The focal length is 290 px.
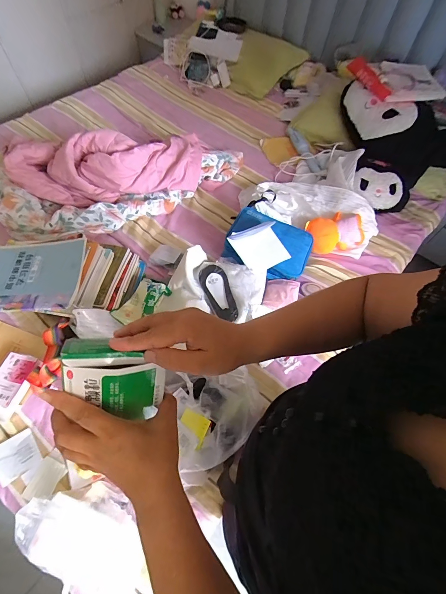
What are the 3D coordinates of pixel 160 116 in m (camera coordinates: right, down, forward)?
(-0.325, -0.945, 1.522)

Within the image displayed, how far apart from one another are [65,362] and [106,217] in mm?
879

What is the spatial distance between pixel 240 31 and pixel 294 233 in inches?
55.60

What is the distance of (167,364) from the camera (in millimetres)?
290

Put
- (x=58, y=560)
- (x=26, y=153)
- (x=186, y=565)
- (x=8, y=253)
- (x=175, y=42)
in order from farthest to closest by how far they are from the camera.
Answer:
(x=175, y=42)
(x=26, y=153)
(x=8, y=253)
(x=58, y=560)
(x=186, y=565)

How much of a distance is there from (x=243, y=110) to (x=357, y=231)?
95.4 cm

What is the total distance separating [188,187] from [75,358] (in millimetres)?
972

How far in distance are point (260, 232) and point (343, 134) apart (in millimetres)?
776

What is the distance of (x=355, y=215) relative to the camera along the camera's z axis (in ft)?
3.35

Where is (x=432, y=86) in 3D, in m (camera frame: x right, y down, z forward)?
(0.805, -0.809, 1.123)

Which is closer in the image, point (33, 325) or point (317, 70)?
point (33, 325)

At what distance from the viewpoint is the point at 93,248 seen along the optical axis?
0.86 m

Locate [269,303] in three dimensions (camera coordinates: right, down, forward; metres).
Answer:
(0.144, 0.021, 0.899)

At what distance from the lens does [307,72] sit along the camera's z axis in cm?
150.7

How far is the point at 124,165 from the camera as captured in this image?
1.02 m

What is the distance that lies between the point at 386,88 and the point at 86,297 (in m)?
1.34

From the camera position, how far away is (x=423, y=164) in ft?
3.73

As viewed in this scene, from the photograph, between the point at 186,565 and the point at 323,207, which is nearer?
the point at 186,565

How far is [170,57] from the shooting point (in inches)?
70.32

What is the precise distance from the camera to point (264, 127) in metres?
1.41

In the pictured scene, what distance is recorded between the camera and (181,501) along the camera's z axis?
28.4cm

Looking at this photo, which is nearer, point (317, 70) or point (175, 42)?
point (317, 70)

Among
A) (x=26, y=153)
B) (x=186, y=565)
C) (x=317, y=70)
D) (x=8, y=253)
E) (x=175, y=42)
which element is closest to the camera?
(x=186, y=565)
